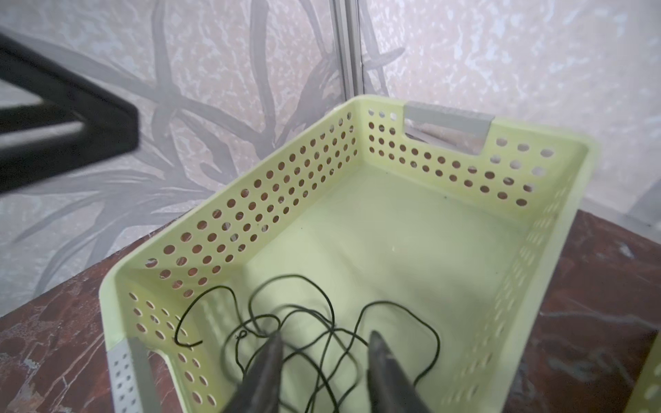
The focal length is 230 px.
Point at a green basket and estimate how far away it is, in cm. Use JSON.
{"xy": [407, 221], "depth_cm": 24.2}
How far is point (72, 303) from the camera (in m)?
0.270
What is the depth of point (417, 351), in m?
0.168
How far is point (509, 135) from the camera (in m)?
0.184
